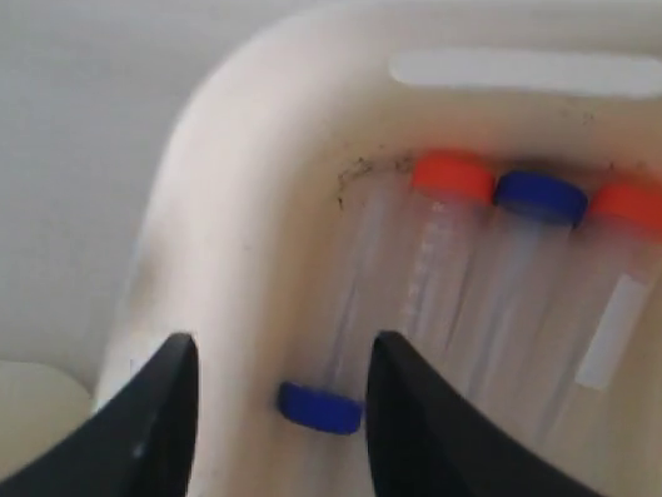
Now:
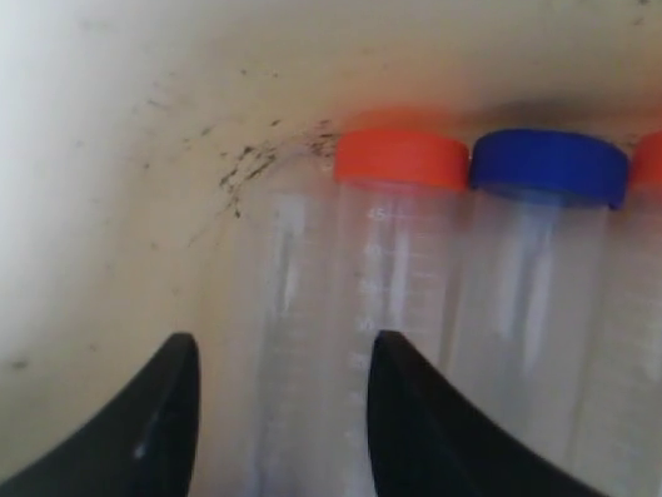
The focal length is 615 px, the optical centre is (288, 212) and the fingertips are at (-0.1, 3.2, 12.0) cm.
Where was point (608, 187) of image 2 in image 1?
[574, 214]
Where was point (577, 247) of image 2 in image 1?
[550, 248]
